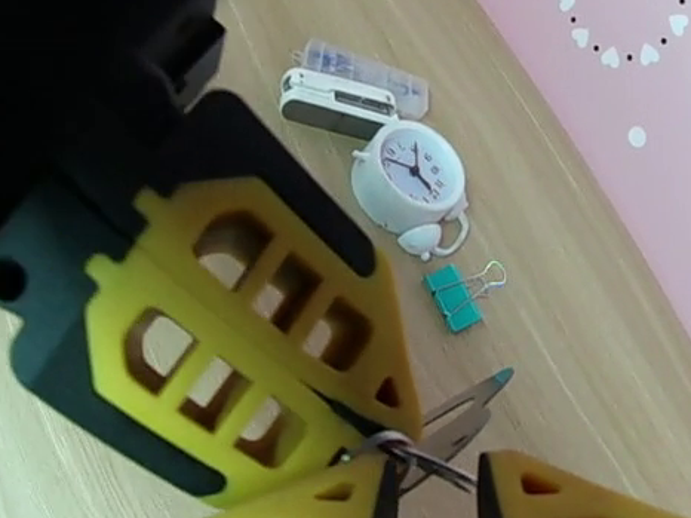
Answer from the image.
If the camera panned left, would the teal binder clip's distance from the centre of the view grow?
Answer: yes
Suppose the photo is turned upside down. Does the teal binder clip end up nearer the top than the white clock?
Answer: yes
